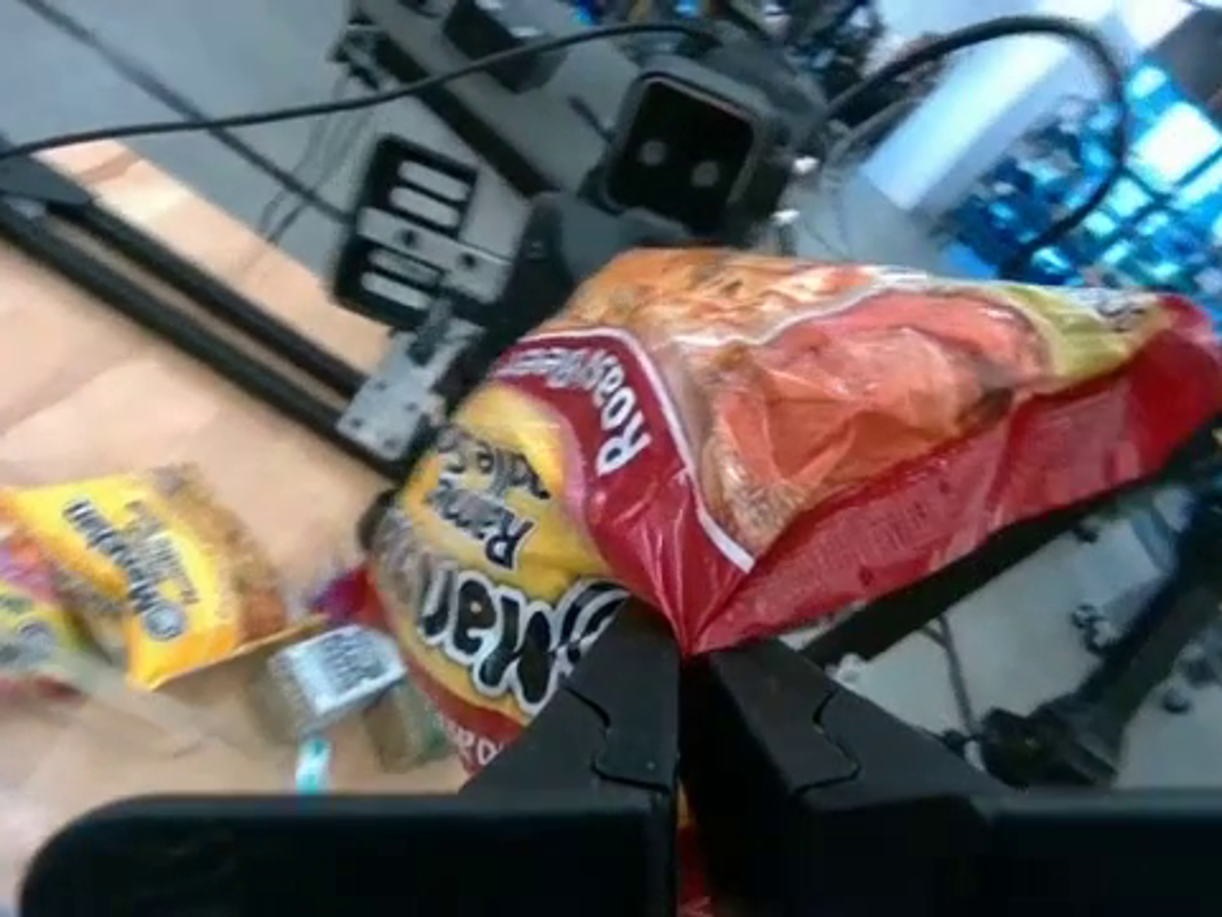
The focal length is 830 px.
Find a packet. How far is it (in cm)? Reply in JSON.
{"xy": [164, 571], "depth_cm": 42.1}
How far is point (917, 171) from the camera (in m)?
5.128
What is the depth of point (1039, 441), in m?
0.104
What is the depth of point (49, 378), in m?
0.518
